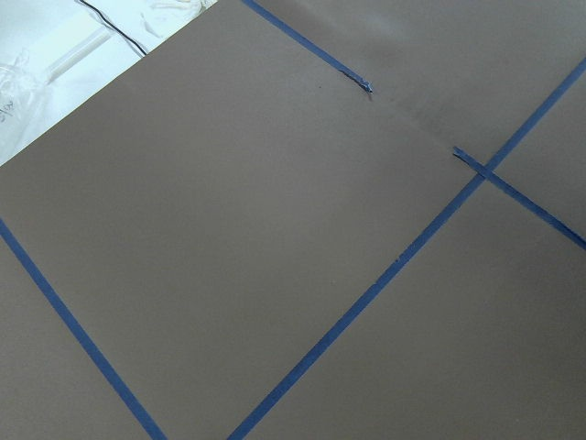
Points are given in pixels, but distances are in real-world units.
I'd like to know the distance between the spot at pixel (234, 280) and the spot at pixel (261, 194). About 9.4 cm.
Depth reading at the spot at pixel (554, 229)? About 41.4 cm.
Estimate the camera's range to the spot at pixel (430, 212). About 42.9 cm.
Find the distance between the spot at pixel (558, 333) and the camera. About 38.0 cm.
